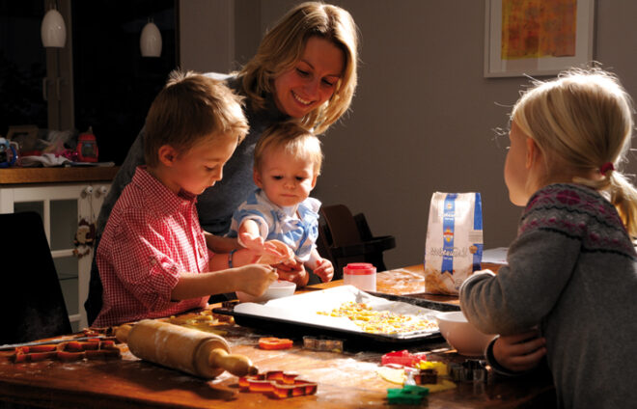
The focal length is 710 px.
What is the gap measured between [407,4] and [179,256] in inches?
115

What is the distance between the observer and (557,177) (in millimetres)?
1134

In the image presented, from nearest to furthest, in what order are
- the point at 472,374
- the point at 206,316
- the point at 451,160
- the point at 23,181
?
the point at 472,374, the point at 206,316, the point at 23,181, the point at 451,160

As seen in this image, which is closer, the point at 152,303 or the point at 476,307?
the point at 476,307

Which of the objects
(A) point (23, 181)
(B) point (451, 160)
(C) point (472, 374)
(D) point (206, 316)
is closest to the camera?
(C) point (472, 374)

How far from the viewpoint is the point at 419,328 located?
4.28ft

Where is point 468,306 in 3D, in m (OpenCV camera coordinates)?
(0.24, 0.16, 1.11)

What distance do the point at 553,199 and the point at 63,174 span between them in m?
2.90

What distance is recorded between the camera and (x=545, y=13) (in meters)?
3.64

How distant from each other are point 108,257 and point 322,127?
863mm

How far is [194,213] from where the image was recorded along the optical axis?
1.76m

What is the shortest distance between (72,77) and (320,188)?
6.24 feet

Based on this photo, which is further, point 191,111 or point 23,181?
point 23,181

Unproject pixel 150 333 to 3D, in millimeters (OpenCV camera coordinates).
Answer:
(-266, 204, 1116)

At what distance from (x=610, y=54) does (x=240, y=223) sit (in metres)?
2.40

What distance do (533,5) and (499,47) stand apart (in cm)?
27

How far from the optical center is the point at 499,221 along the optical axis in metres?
3.81

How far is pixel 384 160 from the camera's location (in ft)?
14.0

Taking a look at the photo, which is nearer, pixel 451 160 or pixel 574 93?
pixel 574 93

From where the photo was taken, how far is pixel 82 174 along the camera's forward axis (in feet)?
11.7

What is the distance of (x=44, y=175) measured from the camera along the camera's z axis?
133 inches

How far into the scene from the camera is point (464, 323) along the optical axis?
3.84 ft

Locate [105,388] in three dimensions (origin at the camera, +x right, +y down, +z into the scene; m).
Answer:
(-0.30, 0.26, 0.98)
